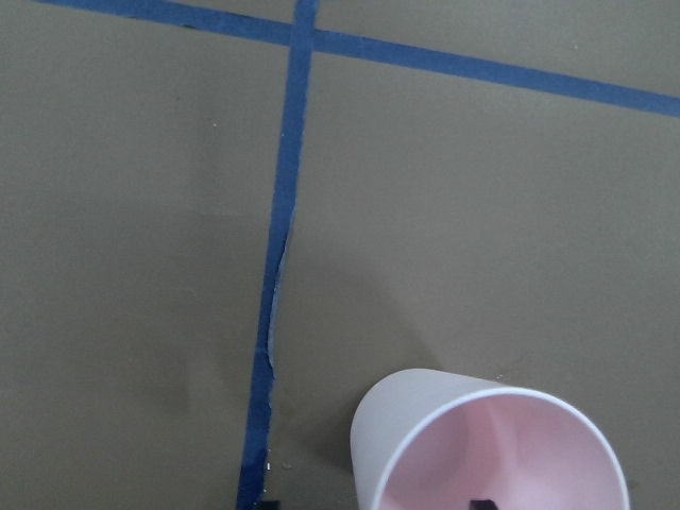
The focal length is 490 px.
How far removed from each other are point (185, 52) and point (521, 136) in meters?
0.155

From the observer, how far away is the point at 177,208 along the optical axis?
0.206 meters

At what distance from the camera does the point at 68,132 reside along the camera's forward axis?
0.201 meters

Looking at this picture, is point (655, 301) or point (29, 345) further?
point (655, 301)

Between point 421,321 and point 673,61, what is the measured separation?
18.3 centimetres

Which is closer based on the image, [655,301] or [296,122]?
[296,122]

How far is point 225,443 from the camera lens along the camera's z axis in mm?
207

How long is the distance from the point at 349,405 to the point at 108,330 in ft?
0.344

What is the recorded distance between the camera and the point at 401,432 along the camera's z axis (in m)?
0.161

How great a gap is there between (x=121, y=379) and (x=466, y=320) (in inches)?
5.90

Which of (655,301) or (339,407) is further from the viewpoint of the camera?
(655,301)

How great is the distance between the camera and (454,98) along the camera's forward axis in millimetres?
227

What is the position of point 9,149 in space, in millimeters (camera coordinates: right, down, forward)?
(-133, -44, 197)

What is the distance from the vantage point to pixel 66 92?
0.201 m

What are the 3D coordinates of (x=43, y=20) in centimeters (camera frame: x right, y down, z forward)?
(-12.1, -9.7, 20.0)

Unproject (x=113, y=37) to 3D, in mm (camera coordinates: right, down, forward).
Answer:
(-94, -91, 204)

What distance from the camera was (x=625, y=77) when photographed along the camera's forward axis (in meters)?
0.241

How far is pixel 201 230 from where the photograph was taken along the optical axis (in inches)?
8.17

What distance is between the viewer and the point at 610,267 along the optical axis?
0.776 feet

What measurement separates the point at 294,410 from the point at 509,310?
0.351ft

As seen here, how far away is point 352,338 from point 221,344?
5.6cm
